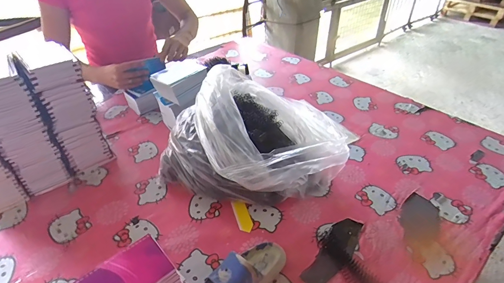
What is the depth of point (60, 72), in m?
0.678
